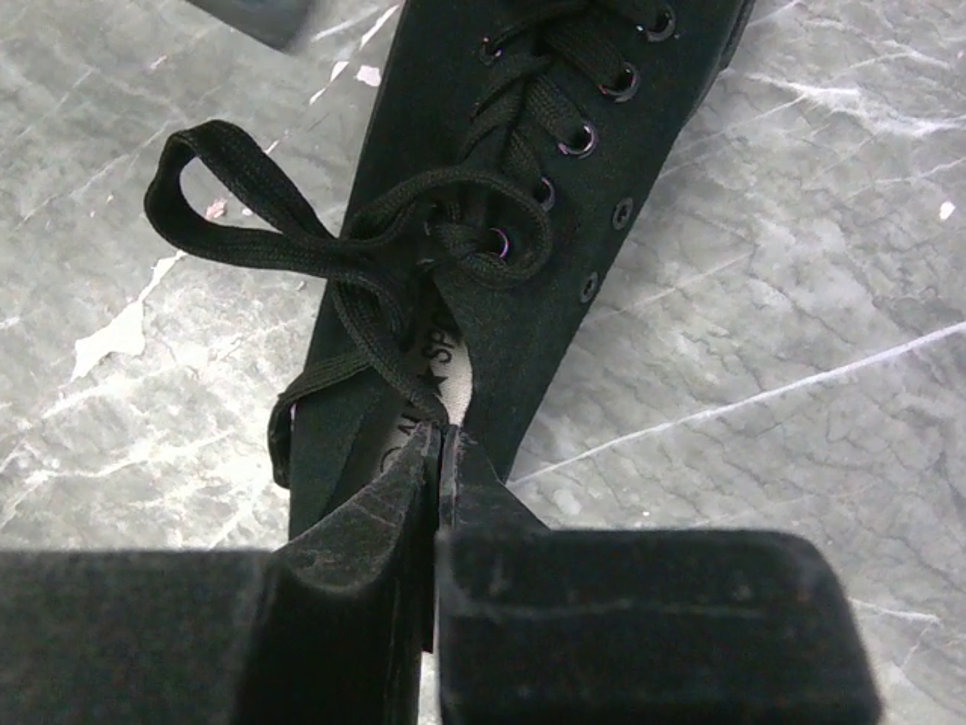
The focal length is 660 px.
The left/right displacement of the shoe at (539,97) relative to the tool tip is 0.021 m to the right.
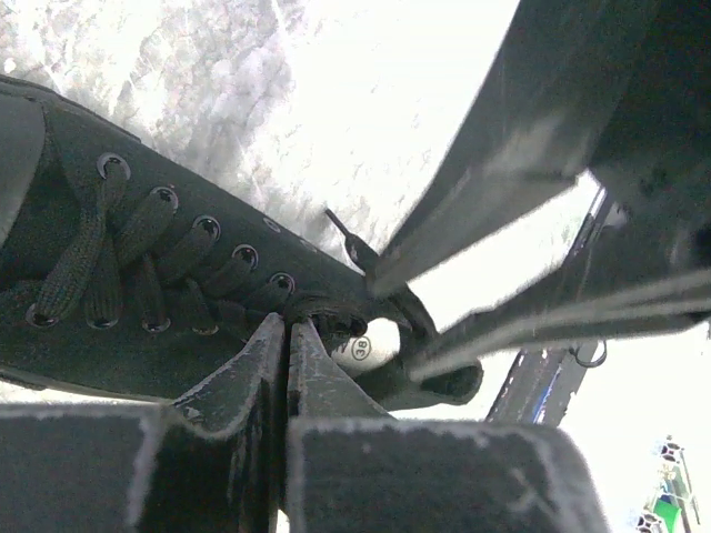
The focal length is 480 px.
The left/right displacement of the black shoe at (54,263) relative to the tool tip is 0.066 m to the left.
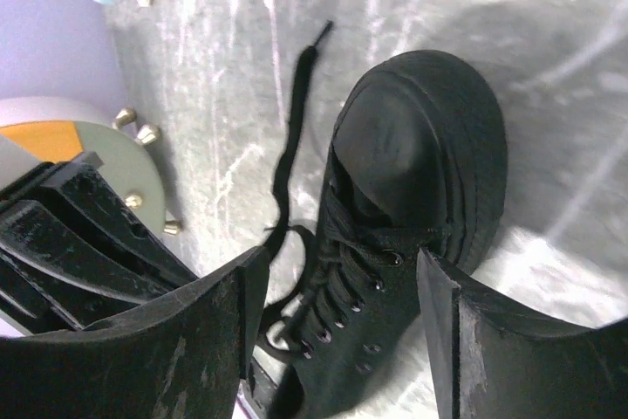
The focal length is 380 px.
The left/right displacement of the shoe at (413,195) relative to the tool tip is 0.026 m to the right.
